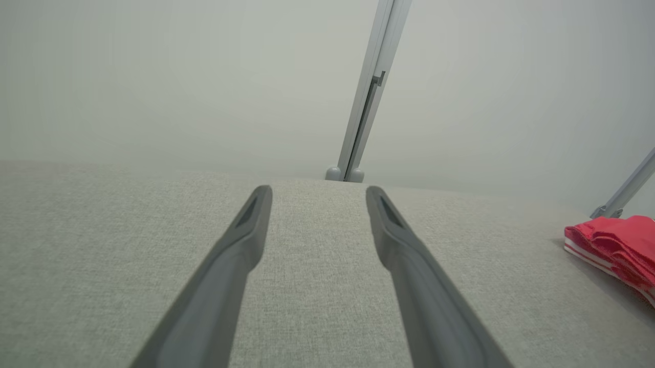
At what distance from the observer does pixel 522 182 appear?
82.5 cm

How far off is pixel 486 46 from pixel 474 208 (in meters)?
0.437

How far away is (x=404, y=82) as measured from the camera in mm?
618

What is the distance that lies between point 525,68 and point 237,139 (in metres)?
0.757

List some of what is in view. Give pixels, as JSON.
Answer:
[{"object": "garment", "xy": [614, 245]}]

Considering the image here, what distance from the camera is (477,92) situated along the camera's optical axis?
65.4 centimetres

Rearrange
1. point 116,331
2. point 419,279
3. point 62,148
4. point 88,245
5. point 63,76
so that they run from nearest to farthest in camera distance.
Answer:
point 419,279 < point 116,331 < point 88,245 < point 63,76 < point 62,148

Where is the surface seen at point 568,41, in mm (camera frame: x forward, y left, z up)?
(610, -606, 333)

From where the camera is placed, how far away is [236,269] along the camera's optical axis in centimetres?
7.3

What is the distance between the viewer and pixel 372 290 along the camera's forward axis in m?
0.221

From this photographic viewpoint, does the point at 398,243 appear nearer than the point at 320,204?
Yes

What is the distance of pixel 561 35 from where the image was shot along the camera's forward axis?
0.600 metres

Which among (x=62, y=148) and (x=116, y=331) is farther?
(x=62, y=148)

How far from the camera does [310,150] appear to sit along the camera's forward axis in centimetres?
66.8

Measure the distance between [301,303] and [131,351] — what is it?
0.372 feet

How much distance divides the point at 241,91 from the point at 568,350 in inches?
25.19

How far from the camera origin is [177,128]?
58.6 centimetres

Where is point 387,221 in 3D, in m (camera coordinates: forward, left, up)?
(0.081, -0.019, -0.016)
